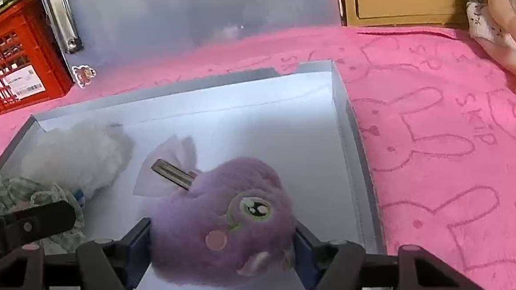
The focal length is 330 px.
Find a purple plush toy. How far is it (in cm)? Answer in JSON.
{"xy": [223, 231], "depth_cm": 12.0}
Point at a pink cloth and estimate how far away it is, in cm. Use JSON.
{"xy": [475, 167], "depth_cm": 17.4}
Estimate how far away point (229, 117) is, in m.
0.265
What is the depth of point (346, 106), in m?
0.208
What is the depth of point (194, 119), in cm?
27.5
